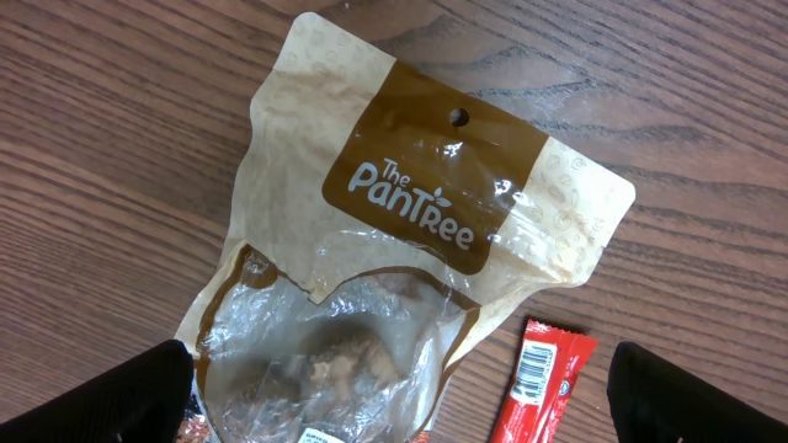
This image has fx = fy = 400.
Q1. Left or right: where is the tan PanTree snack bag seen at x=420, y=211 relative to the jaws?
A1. right

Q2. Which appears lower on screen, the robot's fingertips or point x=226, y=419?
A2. point x=226, y=419

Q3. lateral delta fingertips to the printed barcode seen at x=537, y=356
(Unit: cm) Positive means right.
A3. 6.8

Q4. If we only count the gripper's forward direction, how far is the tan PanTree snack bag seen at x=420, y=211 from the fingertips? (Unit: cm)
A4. 7.0

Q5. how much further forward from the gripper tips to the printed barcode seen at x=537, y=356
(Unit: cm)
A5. 7.1

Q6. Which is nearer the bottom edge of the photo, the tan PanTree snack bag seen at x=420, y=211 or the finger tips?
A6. the finger tips

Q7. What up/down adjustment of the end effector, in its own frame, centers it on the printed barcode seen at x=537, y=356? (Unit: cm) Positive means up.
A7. -6.8

